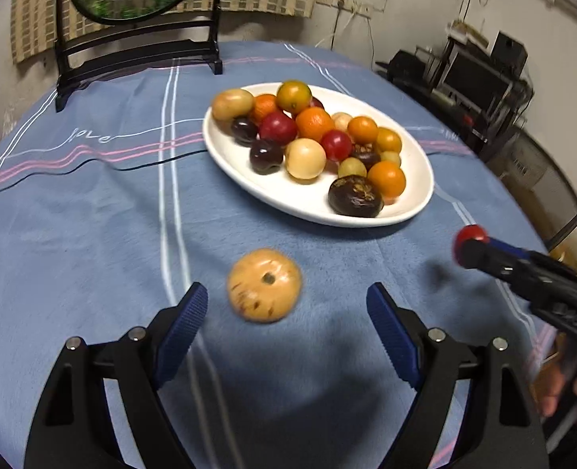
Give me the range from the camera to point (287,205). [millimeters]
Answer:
Seen from the camera, point (287,205) lies at a depth of 164 mm.
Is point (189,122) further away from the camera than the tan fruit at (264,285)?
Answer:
Yes.
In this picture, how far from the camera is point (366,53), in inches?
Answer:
Point (366,53) sits 41.6 in from the camera.
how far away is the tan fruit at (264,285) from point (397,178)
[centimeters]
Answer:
The distance separating point (397,178) and the tan fruit at (264,285) is roughly 15.5 cm.
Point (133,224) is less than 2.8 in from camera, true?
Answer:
No.
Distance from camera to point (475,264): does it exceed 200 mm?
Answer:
No.
